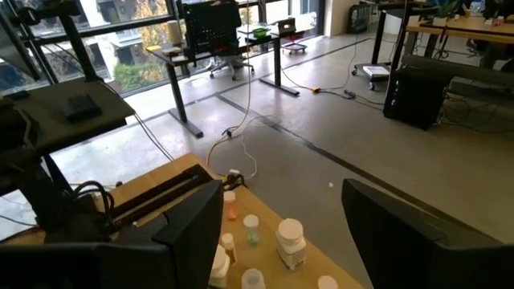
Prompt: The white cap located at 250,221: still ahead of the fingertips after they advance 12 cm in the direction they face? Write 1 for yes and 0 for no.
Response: 1

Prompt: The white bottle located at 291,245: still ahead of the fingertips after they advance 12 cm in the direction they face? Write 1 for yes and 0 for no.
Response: 1

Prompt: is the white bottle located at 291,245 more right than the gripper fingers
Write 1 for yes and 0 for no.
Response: 1

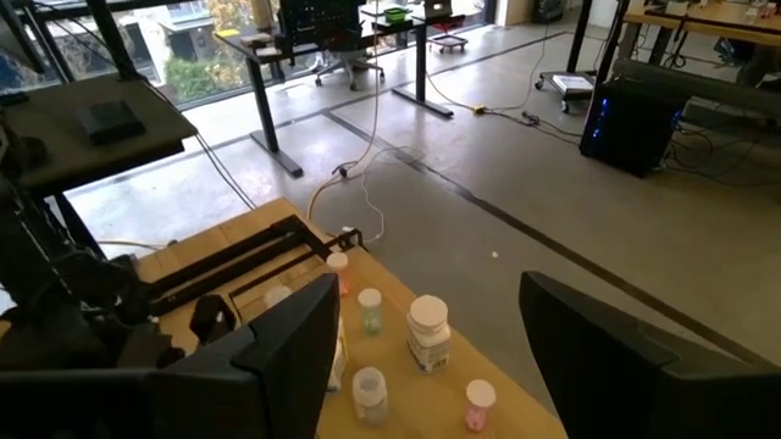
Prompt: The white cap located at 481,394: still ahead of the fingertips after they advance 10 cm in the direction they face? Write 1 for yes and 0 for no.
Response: 1

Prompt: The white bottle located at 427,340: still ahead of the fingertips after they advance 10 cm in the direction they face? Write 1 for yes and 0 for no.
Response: 1

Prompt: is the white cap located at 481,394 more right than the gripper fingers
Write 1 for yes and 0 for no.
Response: 1

